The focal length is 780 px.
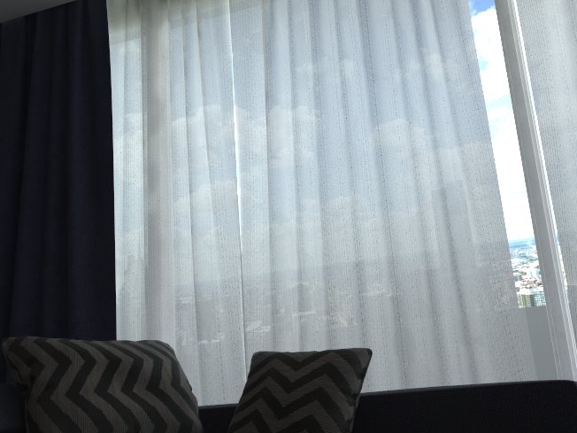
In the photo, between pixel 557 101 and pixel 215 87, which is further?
pixel 215 87

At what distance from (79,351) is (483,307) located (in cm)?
148

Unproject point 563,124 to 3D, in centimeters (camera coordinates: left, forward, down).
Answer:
(-104, 293, -35)

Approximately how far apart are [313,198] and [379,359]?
0.72 meters

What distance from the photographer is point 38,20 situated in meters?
3.99

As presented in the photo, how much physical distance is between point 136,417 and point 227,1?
215 centimetres

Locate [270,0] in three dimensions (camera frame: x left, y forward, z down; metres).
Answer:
(0.08, 3.55, -1.00)

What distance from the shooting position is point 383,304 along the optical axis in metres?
3.12

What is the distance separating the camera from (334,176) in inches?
129

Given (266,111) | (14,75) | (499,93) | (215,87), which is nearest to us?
(499,93)

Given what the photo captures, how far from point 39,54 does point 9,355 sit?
2.05 m

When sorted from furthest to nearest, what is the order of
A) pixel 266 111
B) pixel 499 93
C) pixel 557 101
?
pixel 266 111 > pixel 499 93 > pixel 557 101

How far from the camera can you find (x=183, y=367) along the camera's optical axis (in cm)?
335

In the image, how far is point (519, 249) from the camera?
3.04 metres

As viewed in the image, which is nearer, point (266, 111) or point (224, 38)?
point (266, 111)

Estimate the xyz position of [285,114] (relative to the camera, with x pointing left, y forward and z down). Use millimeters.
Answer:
(14, 3464, -454)

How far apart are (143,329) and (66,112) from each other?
118 cm

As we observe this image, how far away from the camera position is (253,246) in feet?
11.0

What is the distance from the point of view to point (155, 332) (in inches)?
135

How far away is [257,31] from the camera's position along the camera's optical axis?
3.61m

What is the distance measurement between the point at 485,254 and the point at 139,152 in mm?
1711

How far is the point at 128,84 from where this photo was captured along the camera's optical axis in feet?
12.5

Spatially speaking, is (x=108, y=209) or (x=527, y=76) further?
(x=108, y=209)
